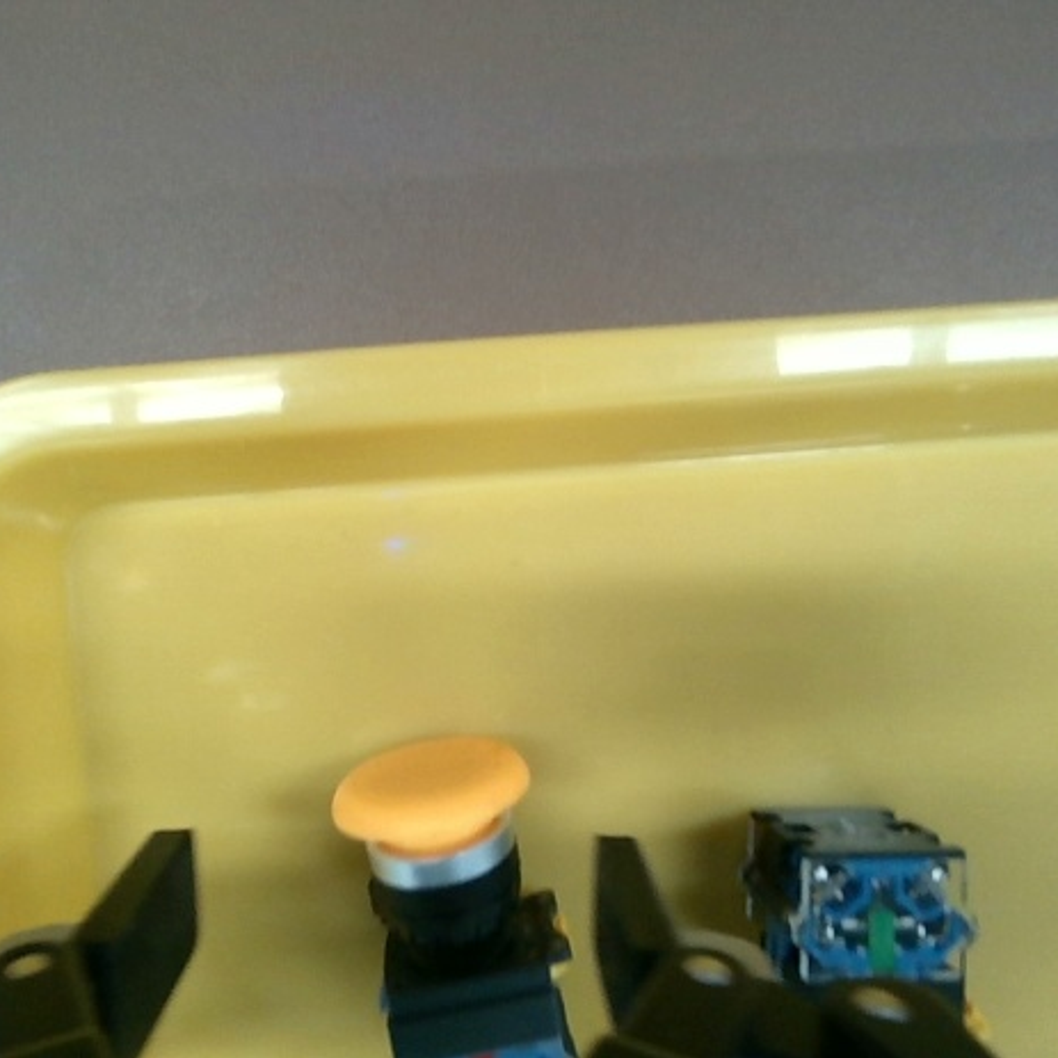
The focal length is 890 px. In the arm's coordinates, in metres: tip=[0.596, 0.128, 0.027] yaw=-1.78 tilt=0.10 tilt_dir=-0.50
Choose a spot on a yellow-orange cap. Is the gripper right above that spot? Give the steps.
Yellow-orange cap: at (435, 807)
Going straight down, the gripper lands at: (402, 873)
Gap right in the image ≈ 0.006 m
Gap up in the image ≈ 0.012 m
Image right, in the arm's axes = (cos(yaw), sin(yaw)) = (cos(-1.78), sin(-1.78)) = (-0.208, -0.978)
Image up, in the arm's axes = (-sin(yaw), cos(yaw)) = (0.978, -0.208)
Move = gap right × image right + gap up × image up = 0.006 × (-0.208, -0.978) + 0.012 × (0.978, -0.208) = (0.010, -0.008) m
New position = tip + move = (0.596, 0.128) + (0.010, -0.008) = (0.606, 0.120) m
Length of the move = √(0.010² + (-0.008)²) = 0.013 m
Lined up (within 0.02 m)? 0.013 < 0.02, so yes
